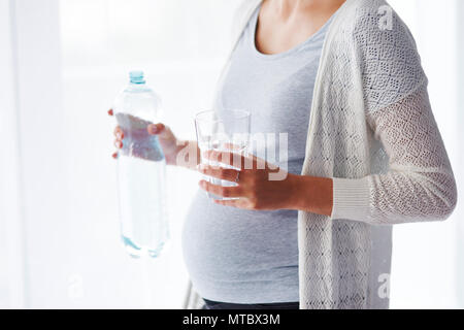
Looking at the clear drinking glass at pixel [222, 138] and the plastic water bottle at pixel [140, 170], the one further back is the plastic water bottle.
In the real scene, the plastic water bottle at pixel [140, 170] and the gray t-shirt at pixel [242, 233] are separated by 0.27 m, point to point.
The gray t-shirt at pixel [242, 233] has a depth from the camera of 1.14 m.
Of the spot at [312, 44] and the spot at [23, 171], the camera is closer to the spot at [312, 44].
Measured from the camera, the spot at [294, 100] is 1.10 m away.
